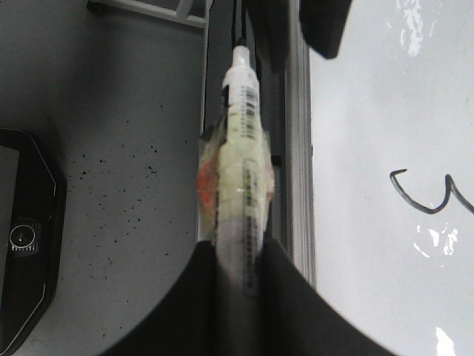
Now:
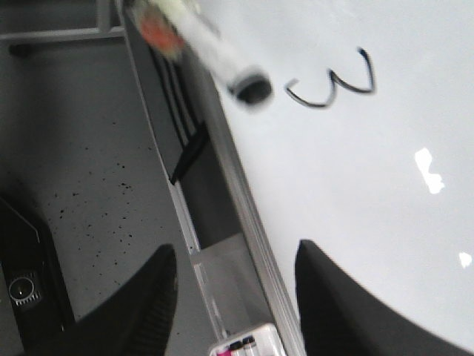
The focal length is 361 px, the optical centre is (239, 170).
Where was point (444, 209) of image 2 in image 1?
out of view
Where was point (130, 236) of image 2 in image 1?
[138, 220]
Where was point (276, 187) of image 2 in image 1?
[344, 269]
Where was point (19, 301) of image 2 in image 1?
[16, 247]
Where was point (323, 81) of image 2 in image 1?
[437, 184]
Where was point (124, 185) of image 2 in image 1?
[150, 169]
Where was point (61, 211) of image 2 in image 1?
[83, 173]
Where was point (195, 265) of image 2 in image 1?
hidden
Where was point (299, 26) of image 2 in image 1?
[429, 118]
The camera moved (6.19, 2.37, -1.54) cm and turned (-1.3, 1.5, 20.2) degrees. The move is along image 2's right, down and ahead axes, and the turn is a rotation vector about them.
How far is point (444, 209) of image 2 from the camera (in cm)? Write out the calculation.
Match in image 1: out of view, so can't triangulate
Depth ≈ 23.0 cm
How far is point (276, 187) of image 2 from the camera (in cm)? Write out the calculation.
Match in image 1: (344, 269)
Lens distortion: small
Corrected for the turn = (344, 269) rotated by (1.3, -1.5, -20.2) degrees = (359, 220)
Disparity in x = 359 − 276 = 83 px
Pixels from centre = 359 − 239 = 120 px
Depth = (focal length × move right − pixels from centre × move ahead) ÷ disparity = (361 × 6.19 − 120 × (-1.54)) ÷ 83 = (2234.59 − (-184.8)) ÷ 83 = 2419.39 ÷ 83 = 29.1 cm
